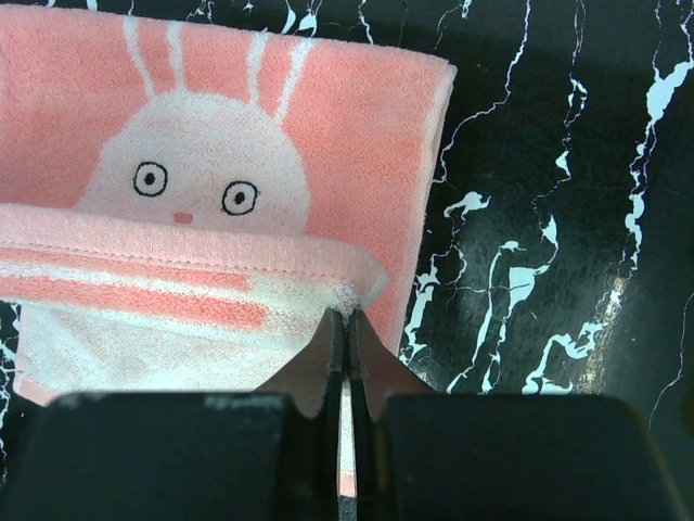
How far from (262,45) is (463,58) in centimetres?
9.9

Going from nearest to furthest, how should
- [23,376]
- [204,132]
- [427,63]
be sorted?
1. [427,63]
2. [204,132]
3. [23,376]

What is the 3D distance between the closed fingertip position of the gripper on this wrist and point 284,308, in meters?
0.023

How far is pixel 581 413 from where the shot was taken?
3.3 centimetres

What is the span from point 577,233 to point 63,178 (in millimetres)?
267

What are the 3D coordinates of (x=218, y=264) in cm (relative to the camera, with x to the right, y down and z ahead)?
(-4.7, 0.0, 15.1)

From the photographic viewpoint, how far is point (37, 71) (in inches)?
8.67

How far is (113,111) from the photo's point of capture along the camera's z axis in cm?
22.3

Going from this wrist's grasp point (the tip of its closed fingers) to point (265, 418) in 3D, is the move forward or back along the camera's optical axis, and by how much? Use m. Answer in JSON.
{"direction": "back", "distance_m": 0.116}

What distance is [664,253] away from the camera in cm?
20.4

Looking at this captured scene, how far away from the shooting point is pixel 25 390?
10.64 inches

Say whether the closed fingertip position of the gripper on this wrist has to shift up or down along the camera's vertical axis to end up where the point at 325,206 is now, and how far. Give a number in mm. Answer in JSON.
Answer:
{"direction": "up", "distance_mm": 48}

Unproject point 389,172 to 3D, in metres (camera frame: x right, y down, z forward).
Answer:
(0.018, -0.044, 0.201)

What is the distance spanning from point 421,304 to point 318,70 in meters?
0.129

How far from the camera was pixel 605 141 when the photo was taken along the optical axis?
0.662ft

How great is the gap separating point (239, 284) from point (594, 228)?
0.562ft

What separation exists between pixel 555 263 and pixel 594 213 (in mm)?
30

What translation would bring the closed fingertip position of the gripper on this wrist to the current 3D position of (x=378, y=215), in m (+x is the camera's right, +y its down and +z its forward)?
(0.015, -0.043, 0.052)

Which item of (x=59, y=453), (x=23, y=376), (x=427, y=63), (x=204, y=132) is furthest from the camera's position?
(x=23, y=376)

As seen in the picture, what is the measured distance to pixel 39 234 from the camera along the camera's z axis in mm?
161

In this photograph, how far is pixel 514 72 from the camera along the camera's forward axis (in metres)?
0.205

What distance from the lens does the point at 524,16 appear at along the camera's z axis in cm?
20.1

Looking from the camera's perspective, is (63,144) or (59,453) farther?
(63,144)

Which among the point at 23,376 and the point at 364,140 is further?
the point at 23,376

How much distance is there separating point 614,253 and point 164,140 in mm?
235

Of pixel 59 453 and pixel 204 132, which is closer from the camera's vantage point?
pixel 59 453

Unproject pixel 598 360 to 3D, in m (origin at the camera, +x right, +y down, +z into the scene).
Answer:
(0.126, 0.049, 0.215)
